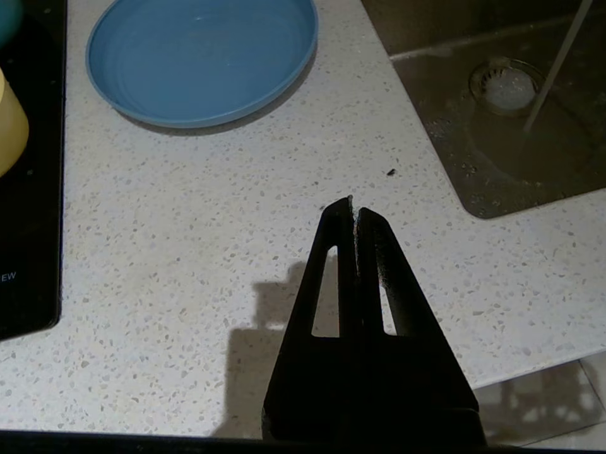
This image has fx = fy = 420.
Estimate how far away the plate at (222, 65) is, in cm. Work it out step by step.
Physical size ≈ 18.7 cm
Edges: (86, 65), (310, 65)
Size in pixels = 310 − 86 = 224 px
Distance = focal length × physical size / size in pixels = 420 × 18.7 / 224 = 35.1 cm
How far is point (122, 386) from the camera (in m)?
0.26
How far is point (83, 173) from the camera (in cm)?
33.0
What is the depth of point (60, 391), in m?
0.26
